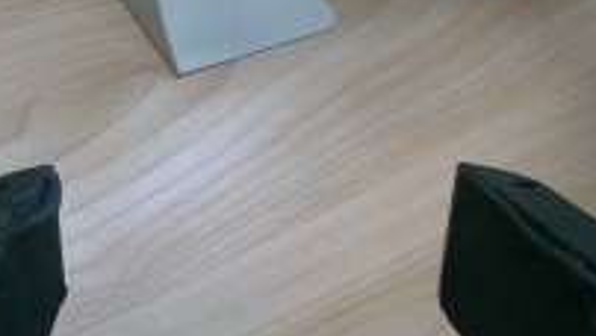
Seen from the camera, which is farther off, the spot at pixel x=189, y=34 or the spot at pixel x=337, y=308? Return JSON. Answer: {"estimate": "spot at pixel x=189, y=34"}
Compute the norm of the vector from the spot at pixel x=101, y=7 to the spot at pixel x=337, y=308. (in centimetres) Round it. Return JSON. Answer: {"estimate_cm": 15}
Please report the distance between the lens and the spot at pixel x=482, y=27. (in centimetres) Round it. Return JSON. Answer: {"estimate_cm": 32}
